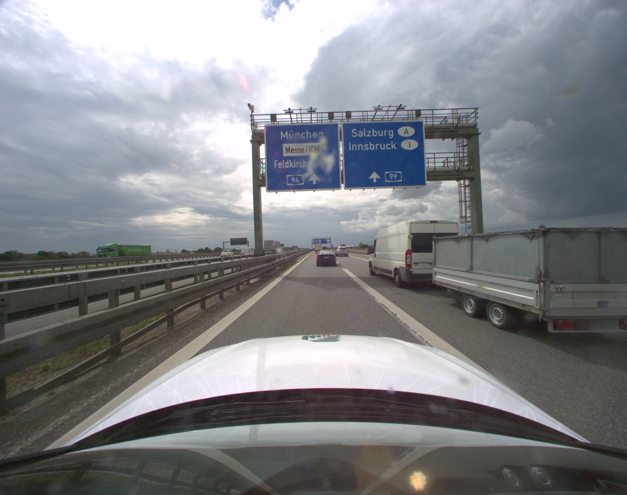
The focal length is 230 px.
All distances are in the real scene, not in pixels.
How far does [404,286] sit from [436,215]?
2816 mm

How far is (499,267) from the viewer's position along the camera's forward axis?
4.16 m

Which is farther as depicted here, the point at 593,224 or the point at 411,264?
the point at 411,264

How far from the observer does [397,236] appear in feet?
29.1

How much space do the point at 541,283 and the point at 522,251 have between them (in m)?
0.56

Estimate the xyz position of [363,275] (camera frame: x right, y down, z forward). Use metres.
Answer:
(2.46, 1.58, 12.76)

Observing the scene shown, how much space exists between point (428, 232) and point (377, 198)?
8.13m

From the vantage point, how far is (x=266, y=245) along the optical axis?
216 feet

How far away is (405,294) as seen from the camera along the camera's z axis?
7.44m

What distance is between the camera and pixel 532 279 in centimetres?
354

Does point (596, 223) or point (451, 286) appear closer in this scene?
point (596, 223)

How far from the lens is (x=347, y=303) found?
6366 millimetres

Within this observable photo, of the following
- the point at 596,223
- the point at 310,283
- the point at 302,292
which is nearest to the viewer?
the point at 596,223

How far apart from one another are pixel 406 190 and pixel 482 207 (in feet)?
17.0

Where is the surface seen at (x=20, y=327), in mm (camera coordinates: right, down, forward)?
(-6214, 1690, 4910)

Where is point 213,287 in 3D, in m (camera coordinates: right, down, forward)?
(-2.75, 1.08, 6.19)

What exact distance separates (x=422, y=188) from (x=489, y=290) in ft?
38.9

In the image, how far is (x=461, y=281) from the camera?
525 cm

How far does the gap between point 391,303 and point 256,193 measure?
1173cm

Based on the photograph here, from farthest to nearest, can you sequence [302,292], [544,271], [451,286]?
[302,292], [451,286], [544,271]

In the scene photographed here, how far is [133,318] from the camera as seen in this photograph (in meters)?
3.51

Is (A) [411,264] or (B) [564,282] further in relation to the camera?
(A) [411,264]

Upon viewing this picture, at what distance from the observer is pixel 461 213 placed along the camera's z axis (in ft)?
54.9
